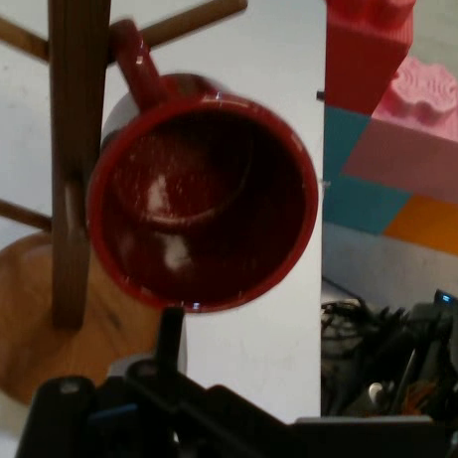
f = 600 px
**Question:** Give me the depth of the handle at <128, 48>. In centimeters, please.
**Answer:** 24.2

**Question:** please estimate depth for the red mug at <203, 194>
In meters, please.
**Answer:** 0.340

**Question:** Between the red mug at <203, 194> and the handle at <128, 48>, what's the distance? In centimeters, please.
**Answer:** 11.6

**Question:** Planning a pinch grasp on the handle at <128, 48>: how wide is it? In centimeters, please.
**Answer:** 1.3

